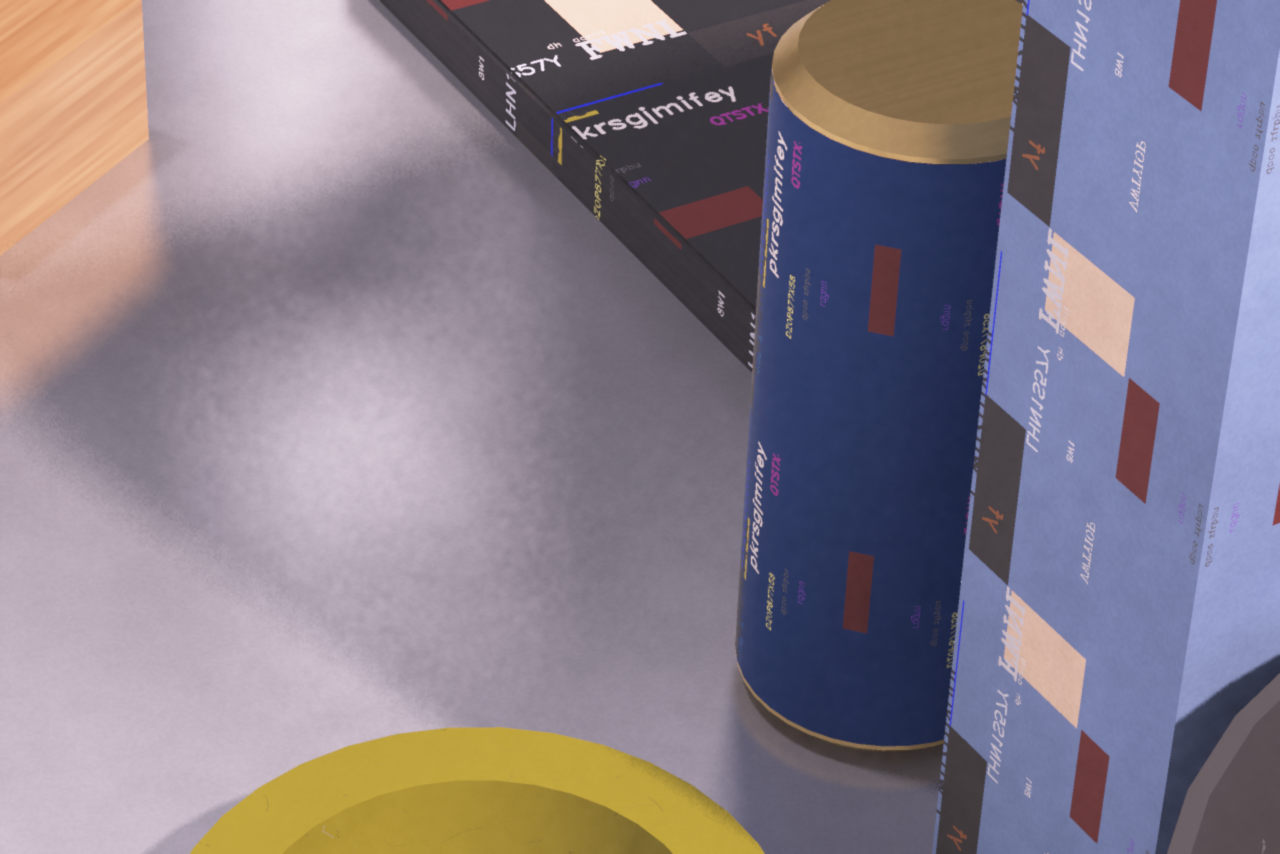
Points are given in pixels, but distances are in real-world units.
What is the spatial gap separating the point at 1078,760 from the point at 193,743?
184 millimetres

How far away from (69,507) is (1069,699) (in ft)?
0.798

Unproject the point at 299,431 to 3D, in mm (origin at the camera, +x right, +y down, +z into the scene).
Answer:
(-68, 1, 766)

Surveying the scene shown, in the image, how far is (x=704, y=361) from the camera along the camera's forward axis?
2.592 ft

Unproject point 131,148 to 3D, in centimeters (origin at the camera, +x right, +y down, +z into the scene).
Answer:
(-11.2, -6.1, 84.5)

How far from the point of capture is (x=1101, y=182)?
0.529m

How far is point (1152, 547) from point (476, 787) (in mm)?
152

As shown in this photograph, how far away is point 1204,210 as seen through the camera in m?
0.510

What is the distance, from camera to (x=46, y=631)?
2.345 feet

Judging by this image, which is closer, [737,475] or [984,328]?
[984,328]

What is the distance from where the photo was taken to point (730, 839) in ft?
2.102

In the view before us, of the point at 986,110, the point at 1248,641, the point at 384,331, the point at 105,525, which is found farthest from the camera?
the point at 384,331

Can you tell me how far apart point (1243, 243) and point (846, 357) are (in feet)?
0.473

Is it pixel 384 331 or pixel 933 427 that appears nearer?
pixel 933 427

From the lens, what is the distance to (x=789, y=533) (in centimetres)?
67.1

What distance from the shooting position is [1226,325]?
51.4 cm

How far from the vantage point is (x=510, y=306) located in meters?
0.803

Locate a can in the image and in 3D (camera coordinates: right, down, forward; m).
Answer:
(871, 360), at (0.038, -0.011, 0.640)
